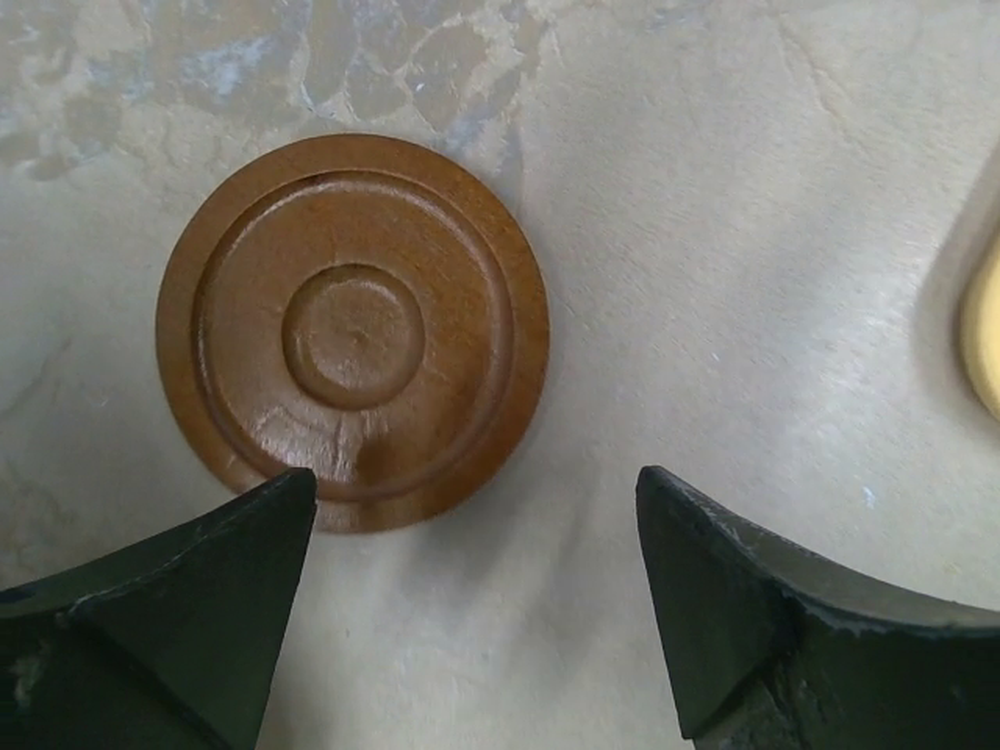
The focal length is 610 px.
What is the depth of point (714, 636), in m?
0.097
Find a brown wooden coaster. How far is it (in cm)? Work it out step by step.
Location: (352, 313)
Endpoints: (174, 250), (534, 410)
Apparent size = sqrt((534 - 174)**2 + (410 - 250)**2) = 394 px
Physical size ~ 11.0 cm
Depth = focal length * physical size / apparent size = 610 * 11.0 / 394 = 17.0 cm
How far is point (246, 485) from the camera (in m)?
0.170
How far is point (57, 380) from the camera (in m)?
0.181
